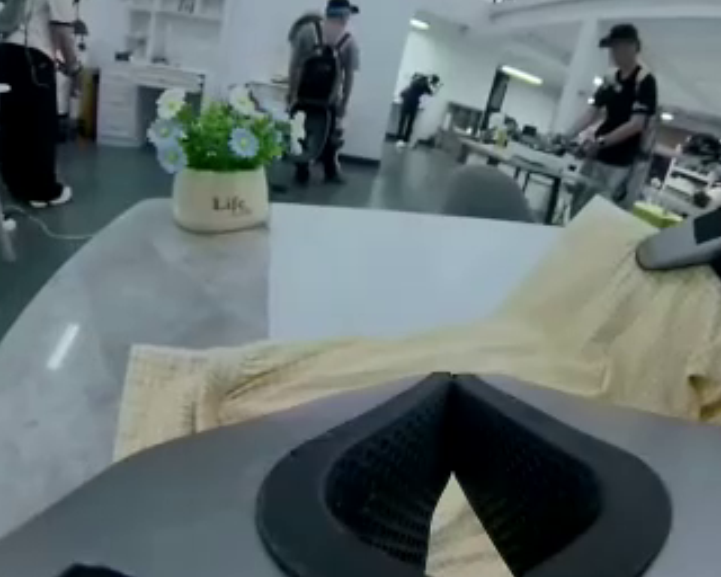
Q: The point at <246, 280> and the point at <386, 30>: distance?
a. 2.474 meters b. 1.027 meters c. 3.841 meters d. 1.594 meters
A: c
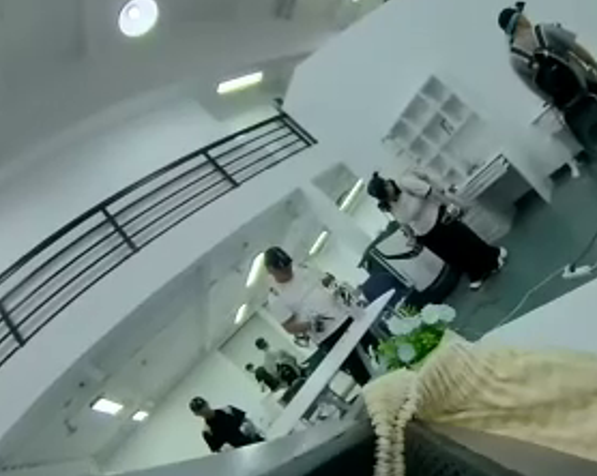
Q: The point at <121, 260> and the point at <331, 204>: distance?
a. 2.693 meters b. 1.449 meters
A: a
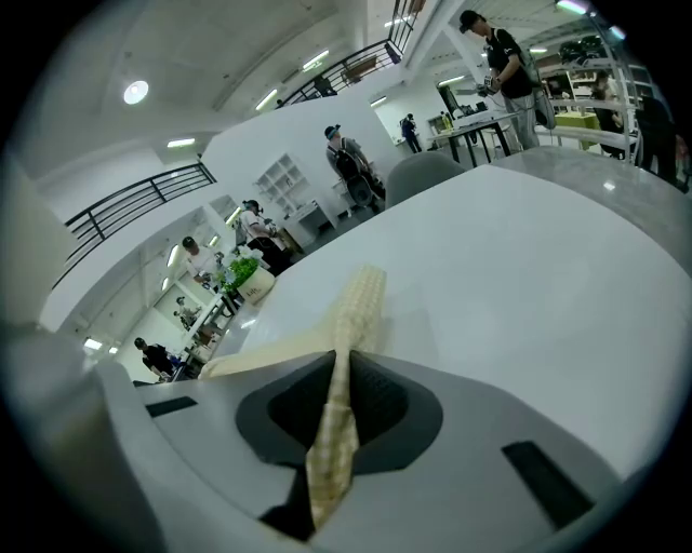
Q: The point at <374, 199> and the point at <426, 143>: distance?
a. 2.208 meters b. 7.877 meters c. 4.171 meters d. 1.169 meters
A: c
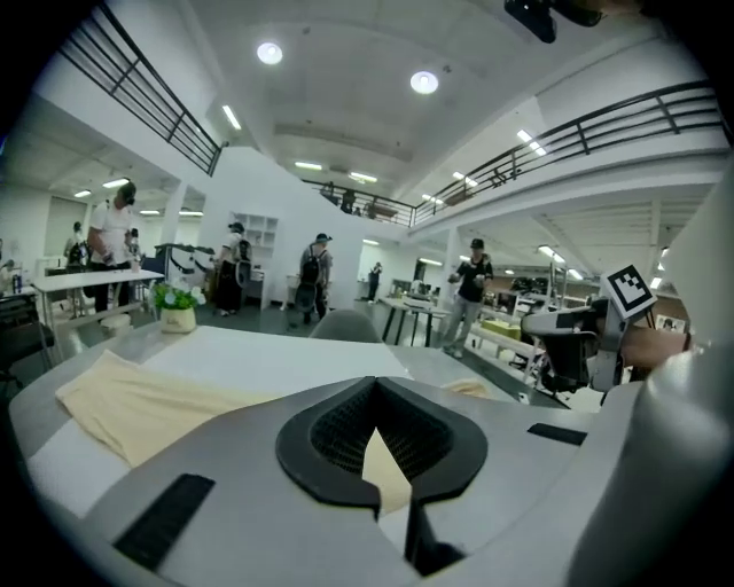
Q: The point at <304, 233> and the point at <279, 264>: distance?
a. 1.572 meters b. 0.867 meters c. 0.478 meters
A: b
